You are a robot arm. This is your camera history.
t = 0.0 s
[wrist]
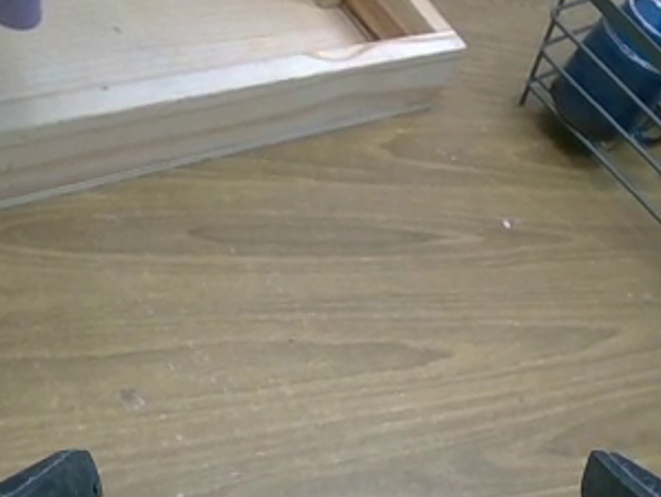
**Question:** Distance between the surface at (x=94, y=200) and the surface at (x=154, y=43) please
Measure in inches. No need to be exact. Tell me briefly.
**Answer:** About 5 inches apart.

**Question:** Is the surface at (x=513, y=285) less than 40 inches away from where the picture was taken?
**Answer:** Yes.

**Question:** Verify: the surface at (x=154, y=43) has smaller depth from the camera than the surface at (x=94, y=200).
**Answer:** No.

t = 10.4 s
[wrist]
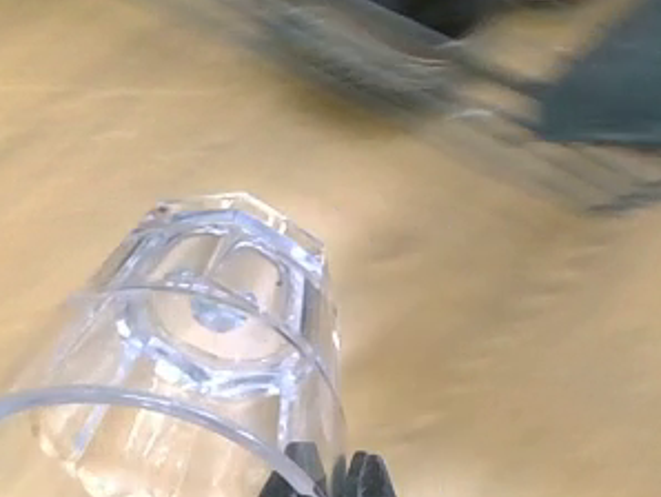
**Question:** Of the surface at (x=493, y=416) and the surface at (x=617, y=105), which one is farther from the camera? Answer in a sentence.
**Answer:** My answer is the surface at (x=493, y=416).

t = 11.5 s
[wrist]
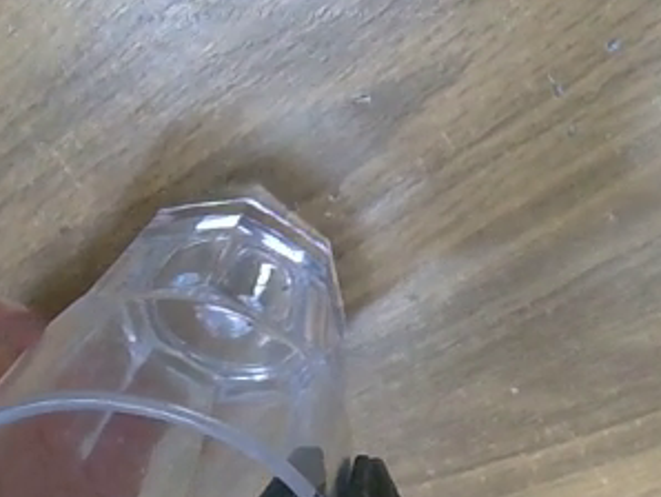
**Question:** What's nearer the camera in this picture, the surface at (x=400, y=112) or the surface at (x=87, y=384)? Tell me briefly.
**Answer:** Looks like the surface at (x=87, y=384).

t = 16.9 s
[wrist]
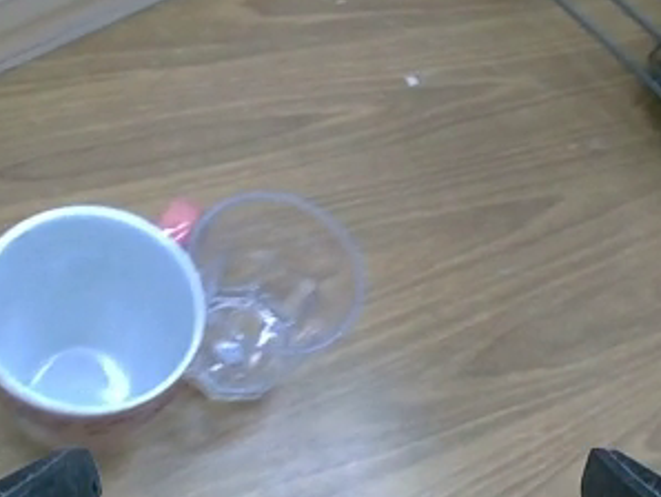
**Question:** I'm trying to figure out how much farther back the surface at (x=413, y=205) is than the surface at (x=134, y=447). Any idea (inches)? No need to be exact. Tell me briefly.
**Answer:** Just about 4 inches.

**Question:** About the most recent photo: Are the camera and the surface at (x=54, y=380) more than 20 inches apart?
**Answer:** No.

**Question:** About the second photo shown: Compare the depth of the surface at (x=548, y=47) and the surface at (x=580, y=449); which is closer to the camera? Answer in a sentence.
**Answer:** The surface at (x=580, y=449) is closer.

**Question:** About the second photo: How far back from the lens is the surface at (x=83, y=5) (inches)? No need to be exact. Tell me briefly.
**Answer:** 17 inches or so.

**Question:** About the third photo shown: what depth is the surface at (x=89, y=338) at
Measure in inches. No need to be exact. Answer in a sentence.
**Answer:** Its depth is about 6 inches.

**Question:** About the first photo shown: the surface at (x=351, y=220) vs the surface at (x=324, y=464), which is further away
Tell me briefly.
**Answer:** Looks like the surface at (x=351, y=220).

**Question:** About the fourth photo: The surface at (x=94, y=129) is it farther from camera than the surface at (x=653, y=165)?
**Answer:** No.

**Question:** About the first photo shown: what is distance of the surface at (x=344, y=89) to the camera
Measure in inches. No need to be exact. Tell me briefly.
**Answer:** 20 inches or so.

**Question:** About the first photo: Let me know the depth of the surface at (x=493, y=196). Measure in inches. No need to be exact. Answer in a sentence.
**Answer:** It's roughly 22 inches from the lens.

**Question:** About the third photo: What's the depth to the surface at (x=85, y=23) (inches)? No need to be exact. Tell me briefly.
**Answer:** About 7 inches from the camera.

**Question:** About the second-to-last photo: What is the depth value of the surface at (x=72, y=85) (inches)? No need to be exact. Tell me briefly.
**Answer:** Estimated at 7 inches.

